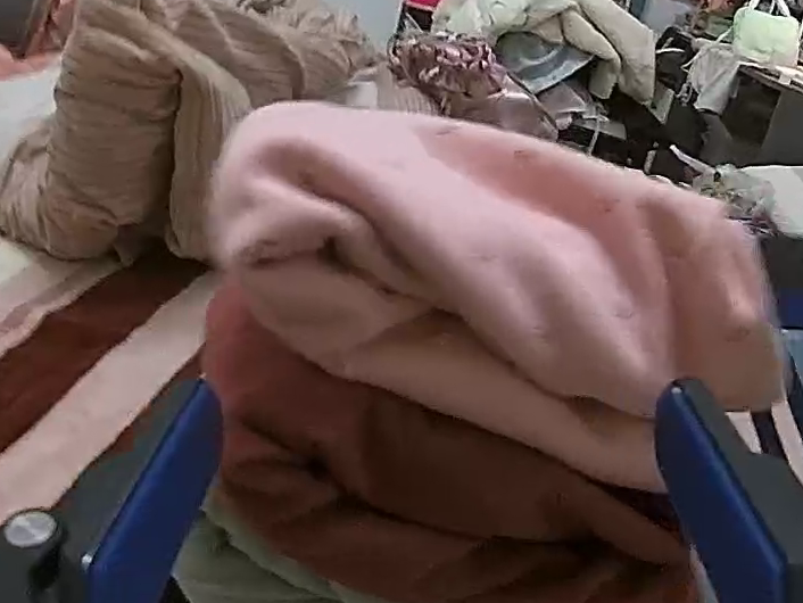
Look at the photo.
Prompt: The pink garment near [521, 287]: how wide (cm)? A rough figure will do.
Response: 7 centimeters.

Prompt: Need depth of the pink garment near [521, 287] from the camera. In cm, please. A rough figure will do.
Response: 15 centimeters.

